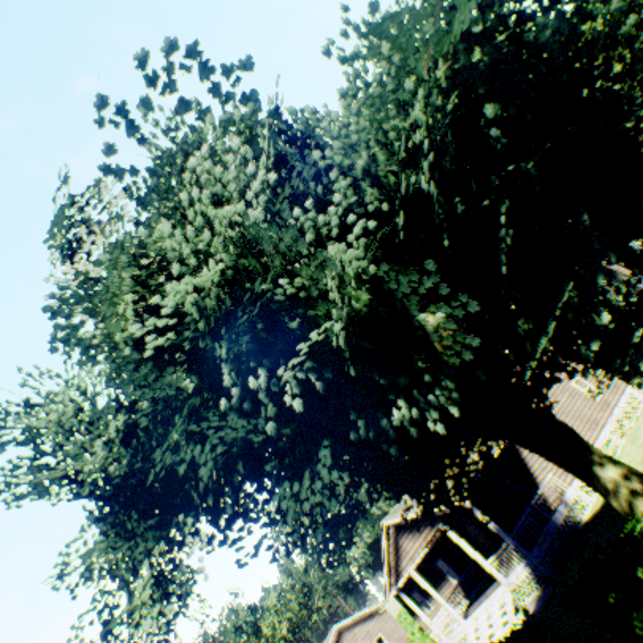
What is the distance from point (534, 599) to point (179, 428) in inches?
862

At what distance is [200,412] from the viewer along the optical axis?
7625 millimetres

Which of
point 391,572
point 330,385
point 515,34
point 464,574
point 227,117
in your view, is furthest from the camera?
point 464,574

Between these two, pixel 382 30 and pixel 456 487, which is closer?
pixel 382 30

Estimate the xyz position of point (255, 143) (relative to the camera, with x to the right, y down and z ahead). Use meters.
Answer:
(-1.13, -2.99, 8.06)

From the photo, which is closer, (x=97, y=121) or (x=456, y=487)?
(x=97, y=121)

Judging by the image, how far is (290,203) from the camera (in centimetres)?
838

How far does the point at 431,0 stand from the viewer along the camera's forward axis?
5392 millimetres

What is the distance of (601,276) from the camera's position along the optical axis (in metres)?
7.34

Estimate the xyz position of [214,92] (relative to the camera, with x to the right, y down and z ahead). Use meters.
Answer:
(-1.89, -4.00, 8.27)

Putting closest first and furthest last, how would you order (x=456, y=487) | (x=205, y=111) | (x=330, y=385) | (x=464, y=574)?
(x=330, y=385) < (x=205, y=111) < (x=456, y=487) < (x=464, y=574)

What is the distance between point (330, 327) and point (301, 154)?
387 centimetres

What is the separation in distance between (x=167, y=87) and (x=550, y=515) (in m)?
26.8

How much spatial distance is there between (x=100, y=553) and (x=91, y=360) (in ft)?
13.2

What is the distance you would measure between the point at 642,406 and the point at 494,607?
15.1m

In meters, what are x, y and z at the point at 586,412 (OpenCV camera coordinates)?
(14.62, 4.83, 31.00)

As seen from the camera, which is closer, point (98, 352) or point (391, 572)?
point (98, 352)

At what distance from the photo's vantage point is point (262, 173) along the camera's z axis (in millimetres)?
7001

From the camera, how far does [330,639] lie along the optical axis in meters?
48.5

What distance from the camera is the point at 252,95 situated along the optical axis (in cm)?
819

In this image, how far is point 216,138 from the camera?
782 cm

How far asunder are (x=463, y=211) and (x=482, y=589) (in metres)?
29.9

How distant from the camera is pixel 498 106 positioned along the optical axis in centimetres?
573
